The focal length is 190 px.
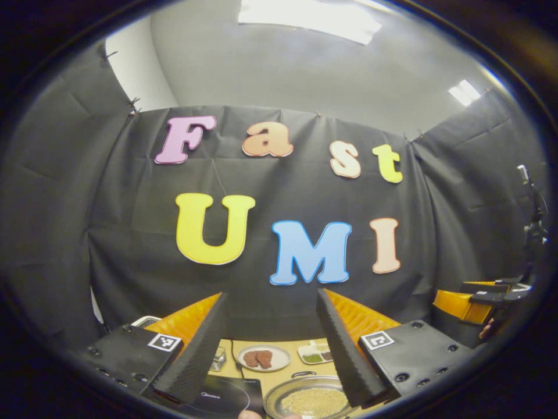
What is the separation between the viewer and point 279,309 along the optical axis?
2.375ft

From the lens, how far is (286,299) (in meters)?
0.737

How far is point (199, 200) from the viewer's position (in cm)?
76.0

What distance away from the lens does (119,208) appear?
65.5 cm

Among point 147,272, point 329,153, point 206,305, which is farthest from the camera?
point 329,153

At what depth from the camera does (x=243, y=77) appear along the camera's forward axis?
5.928ft

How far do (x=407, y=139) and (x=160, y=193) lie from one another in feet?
5.701

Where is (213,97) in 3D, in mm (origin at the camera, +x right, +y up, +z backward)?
(-916, 1832, -2083)

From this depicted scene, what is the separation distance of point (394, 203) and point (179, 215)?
1.120 m

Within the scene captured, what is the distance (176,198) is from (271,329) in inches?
32.20

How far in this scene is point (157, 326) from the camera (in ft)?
0.243

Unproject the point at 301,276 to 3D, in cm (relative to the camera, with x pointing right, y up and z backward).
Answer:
(10.2, -33.4, -77.1)

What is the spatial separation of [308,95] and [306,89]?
0.117 m

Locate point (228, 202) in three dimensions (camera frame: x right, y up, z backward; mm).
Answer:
(-219, 36, -779)

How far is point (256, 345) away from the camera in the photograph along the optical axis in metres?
0.613

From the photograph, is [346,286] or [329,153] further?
[329,153]

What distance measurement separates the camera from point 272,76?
1.797 m

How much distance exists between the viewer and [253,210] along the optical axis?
796 mm

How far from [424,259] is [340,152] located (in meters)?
0.871

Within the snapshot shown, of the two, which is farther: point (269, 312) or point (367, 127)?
point (367, 127)

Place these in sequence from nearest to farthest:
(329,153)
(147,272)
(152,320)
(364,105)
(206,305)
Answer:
(206,305), (152,320), (147,272), (329,153), (364,105)

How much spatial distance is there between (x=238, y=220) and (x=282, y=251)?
0.782ft

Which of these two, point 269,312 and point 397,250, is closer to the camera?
point 269,312
